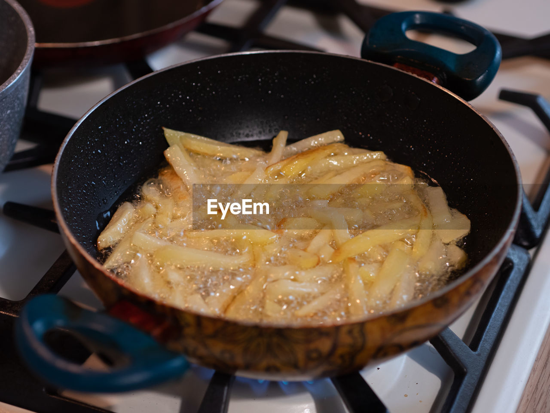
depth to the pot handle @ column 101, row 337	33.6 cm
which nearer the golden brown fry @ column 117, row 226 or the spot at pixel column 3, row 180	the golden brown fry @ column 117, row 226
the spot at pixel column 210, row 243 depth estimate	44.2 cm
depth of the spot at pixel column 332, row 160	49.5 cm
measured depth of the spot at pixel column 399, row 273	40.2 cm
